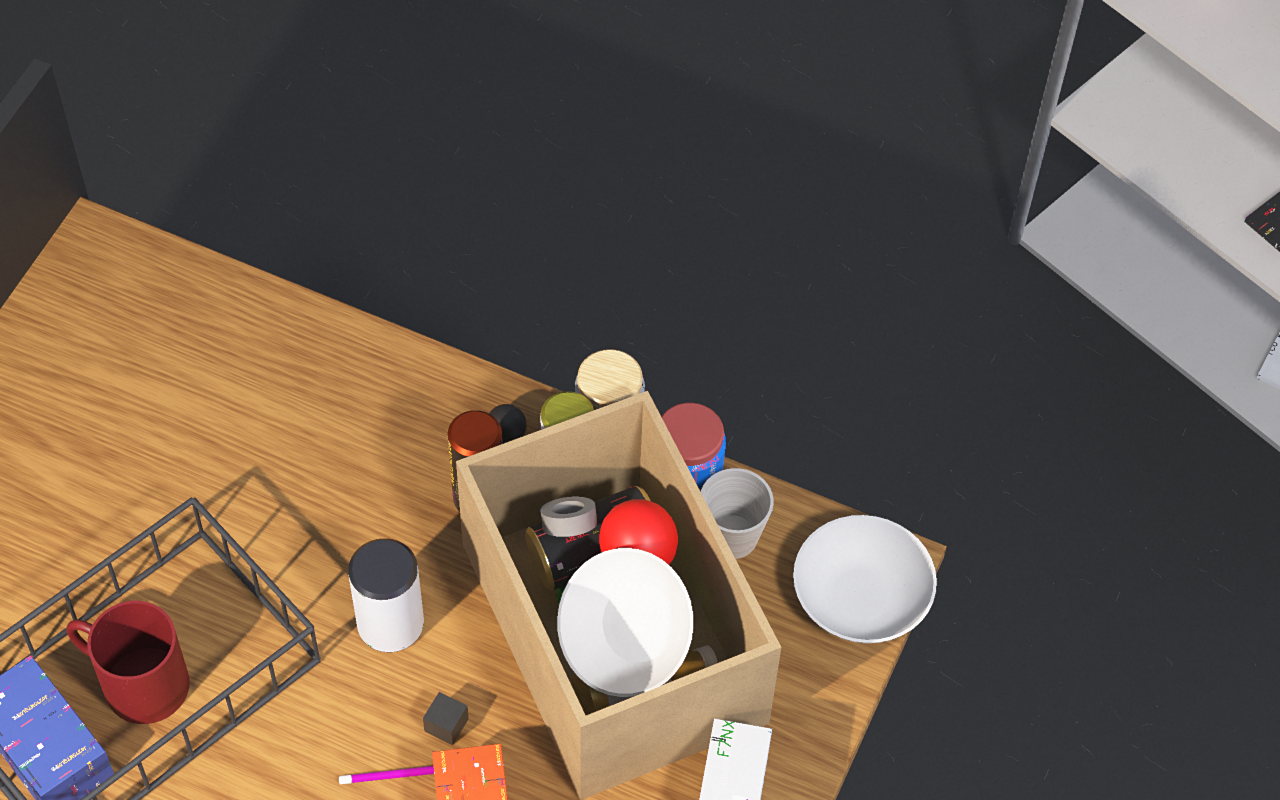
the can located at x=386, y=594 depth estimate	2.39 metres.
Euclidean the can located at x=386, y=594–the cup located at x=739, y=507	0.39 metres.
the bowl located at x=864, y=579 camera depth	2.54 metres.
